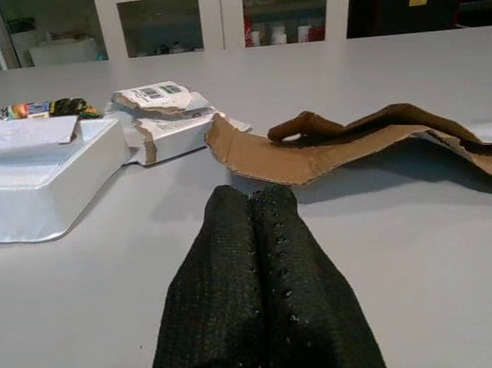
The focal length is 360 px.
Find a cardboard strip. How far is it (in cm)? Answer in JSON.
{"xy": [338, 141], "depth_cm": 24.9}
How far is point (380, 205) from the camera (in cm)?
20.3
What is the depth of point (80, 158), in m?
0.224
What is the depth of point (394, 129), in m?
0.221
